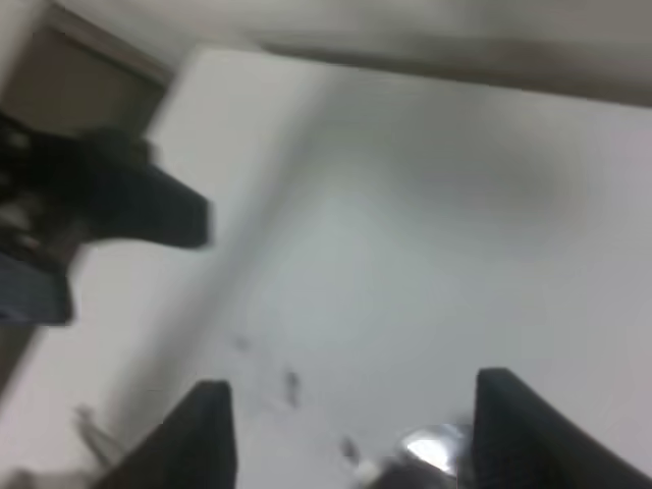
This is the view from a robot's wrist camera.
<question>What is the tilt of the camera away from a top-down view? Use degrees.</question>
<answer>56</answer>
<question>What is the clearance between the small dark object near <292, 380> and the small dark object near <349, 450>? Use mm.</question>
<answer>48</answer>
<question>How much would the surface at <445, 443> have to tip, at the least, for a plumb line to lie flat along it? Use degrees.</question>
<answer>58</answer>
